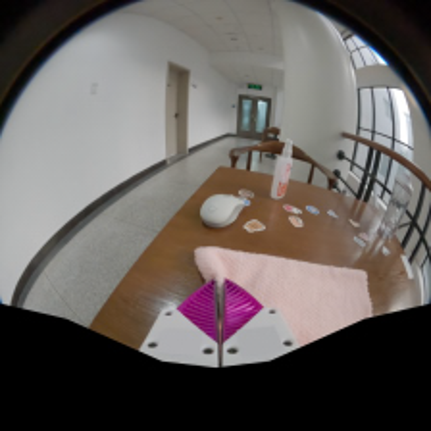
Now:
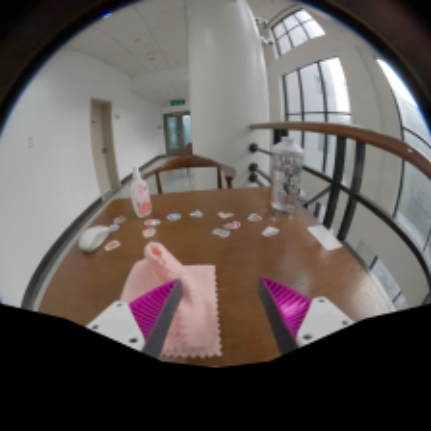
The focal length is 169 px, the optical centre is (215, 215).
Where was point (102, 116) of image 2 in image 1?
[178, 82]
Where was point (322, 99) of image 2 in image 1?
[391, 124]
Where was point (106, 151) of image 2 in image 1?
[178, 116]
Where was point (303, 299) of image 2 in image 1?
on the gripper
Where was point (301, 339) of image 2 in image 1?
on the gripper
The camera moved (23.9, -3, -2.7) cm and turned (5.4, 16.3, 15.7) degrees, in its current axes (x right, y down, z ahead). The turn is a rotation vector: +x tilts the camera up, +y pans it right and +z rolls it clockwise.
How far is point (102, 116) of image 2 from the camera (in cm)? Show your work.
In image 1: (178, 82)
Lens distortion: too large to triangulate
Estimated depth ~ 262.2 cm
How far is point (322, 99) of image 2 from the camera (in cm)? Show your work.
In image 1: (391, 124)
Lens distortion: too large to triangulate
Estimated depth ~ 303.4 cm
